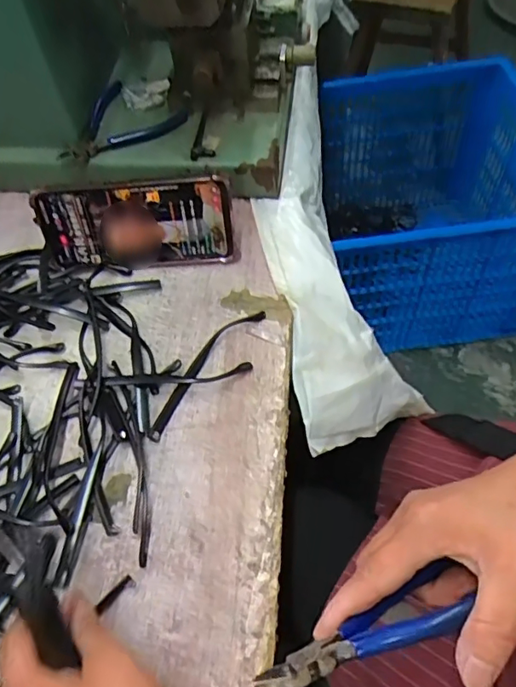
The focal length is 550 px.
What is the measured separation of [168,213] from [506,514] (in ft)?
1.110

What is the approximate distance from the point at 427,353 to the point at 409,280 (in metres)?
0.282

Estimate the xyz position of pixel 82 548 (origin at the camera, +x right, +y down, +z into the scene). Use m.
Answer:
(-0.118, 0.138, 0.366)

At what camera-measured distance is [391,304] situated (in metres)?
1.136

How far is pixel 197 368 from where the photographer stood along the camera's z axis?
432mm

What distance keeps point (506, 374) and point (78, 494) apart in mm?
1097

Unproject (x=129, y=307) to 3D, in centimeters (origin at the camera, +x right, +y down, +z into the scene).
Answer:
(-11.0, -3.1, 46.9)

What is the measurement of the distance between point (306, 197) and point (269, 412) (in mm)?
243

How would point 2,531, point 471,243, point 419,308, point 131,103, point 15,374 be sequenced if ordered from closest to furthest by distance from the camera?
point 2,531, point 15,374, point 131,103, point 471,243, point 419,308

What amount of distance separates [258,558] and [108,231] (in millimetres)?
292

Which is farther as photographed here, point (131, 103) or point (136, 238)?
point (131, 103)

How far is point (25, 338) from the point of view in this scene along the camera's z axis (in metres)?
0.463

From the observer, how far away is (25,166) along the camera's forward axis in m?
0.533

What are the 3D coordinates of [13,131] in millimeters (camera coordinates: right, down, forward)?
(-233, -202, 520)

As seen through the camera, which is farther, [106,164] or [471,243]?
[471,243]

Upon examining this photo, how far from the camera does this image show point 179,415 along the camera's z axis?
415mm

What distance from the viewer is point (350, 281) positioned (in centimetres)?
105.1

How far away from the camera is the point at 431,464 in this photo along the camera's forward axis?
1.690ft

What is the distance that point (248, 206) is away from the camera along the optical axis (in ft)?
1.721

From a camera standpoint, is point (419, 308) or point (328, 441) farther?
point (419, 308)

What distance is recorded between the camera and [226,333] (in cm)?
44.8

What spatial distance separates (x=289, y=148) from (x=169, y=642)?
0.454m

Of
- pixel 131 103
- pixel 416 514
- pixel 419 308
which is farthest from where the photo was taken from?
pixel 419 308
